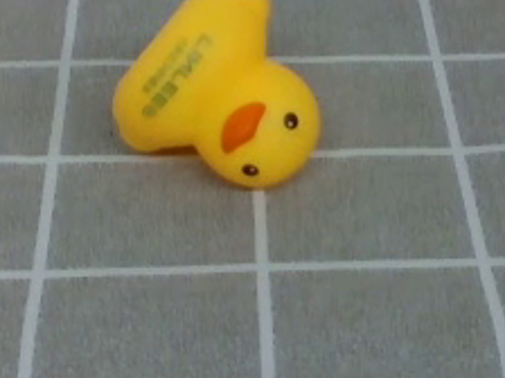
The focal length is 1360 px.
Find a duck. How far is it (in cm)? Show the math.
Location: (206, 91)
Edge pixels: (155, 34), (309, 156)
Apparent span = √((309 - 155)² + (156 - 34)²) = 196 px
Real span ≈ 4.4 cm
Depth = focal length · real span / apparent span = 1360 · 4.4 / 196 = 30.5 cm
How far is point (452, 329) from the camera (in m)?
0.286
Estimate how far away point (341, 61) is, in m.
0.363
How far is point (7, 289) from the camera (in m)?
0.294
